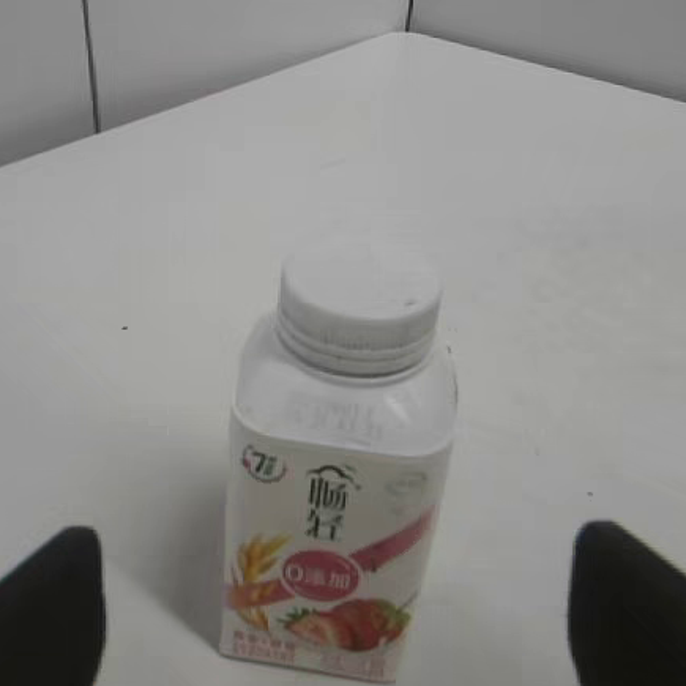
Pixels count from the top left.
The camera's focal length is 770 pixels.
Prompt: How far must you still advance to be level with the bottle at (346, 390)? Answer in cm. Number only.
Response: 6.5

Prompt: Looking down the gripper's axis, how far ahead of the tips is the white cap at (357, 300)? Answer in cm. Number only.
Response: 6.9

Prompt: The bottle at (346, 390) — how much sideways and how much up or down to line up? Answer in cm. Number only. Positive means right and up.
Response: [+0.3, +0.3]

Prompt: Does pointing the jaws straight at the white cap at (357, 300) require an upward or a downward shift in the gripper camera image?
Response: up

Prompt: State the lateral offset of the white cap at (357, 300) with respect to the gripper tips. Answer in cm. Number only. Count right as positive.
Response: +0.5

